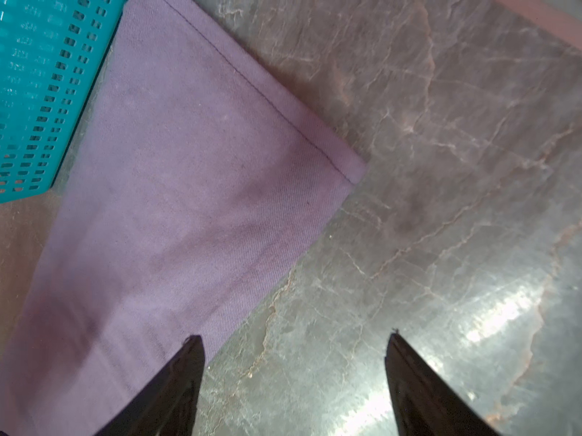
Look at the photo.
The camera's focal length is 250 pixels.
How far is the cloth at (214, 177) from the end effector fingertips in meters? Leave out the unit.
0.136
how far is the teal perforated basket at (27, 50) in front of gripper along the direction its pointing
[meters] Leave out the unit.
0.150
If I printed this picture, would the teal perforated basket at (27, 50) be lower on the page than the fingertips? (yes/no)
No
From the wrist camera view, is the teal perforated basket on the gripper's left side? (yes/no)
Yes
